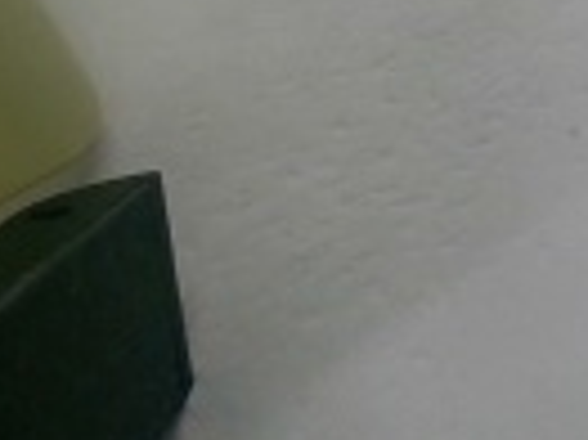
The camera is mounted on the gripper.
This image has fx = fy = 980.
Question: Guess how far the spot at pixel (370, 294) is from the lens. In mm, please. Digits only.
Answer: 103

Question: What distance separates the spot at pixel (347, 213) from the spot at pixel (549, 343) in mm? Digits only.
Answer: 26

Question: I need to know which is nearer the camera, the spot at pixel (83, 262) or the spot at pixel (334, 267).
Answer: spot at pixel (83, 262)

